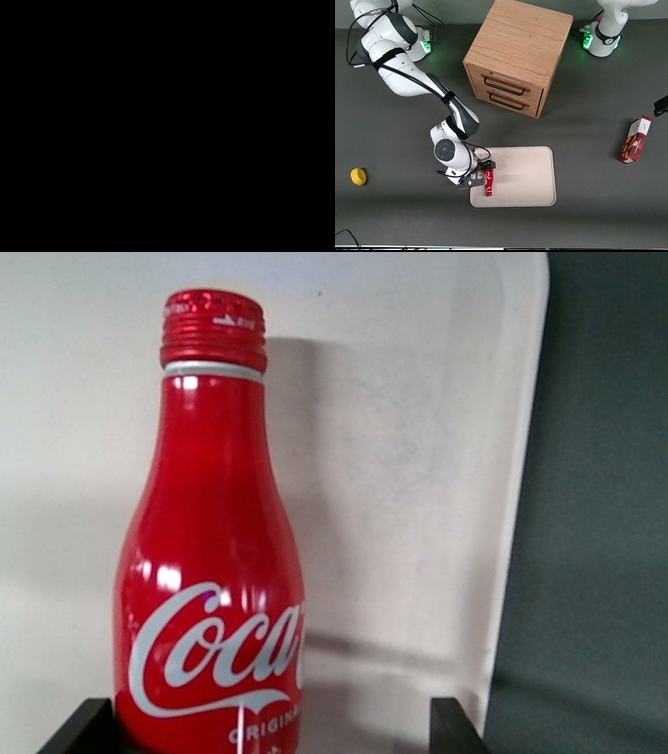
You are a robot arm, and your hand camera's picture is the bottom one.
The gap from the gripper tips to the bottle near (213, 649) is around four centimetres.
Getting the TCP in line with the tray near (433, 439) takes five centimetres to the right and eight centimetres up.
Projected onto the approach axis, the distance from the fingertips to the tray near (433, 439) comes to three centimetres.
